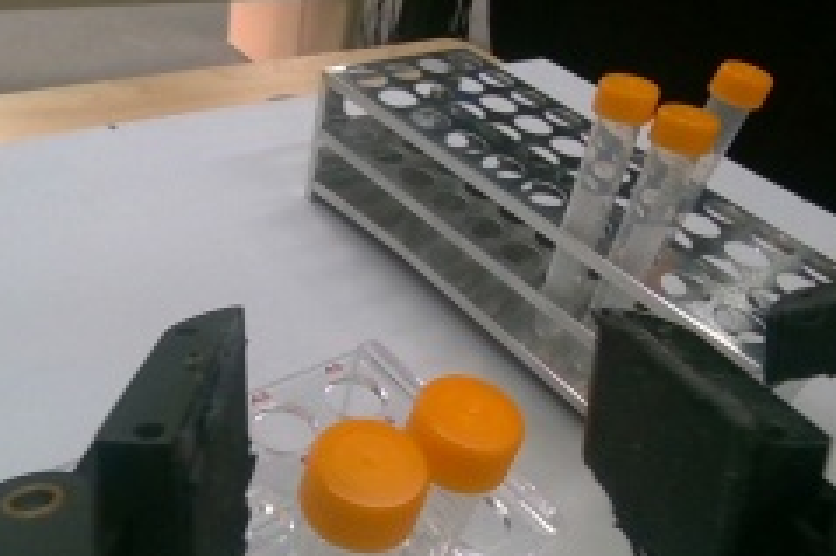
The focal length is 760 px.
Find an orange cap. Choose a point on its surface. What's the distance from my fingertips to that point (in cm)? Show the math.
Where the fingertips would meet: at (410, 370), depth ~ 11.2 cm
Orange cap: at (365, 477), depth ~ 12.4 cm
Forward = object depth - fingertip depth = 12.4 - 11.2 = 1.2 cm
Right of the fingertips ~ -0.6 cm
Down from the fingertips ~ 1.8 cm
Total distance = sqrt(forward**2 + right**2 + down**2) = sqrt(1.2**2 + (-0.6)**2 + 1.8**2) = 2.2 cm
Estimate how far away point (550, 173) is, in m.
0.329
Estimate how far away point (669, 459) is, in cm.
8.4
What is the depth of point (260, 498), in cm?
18.2
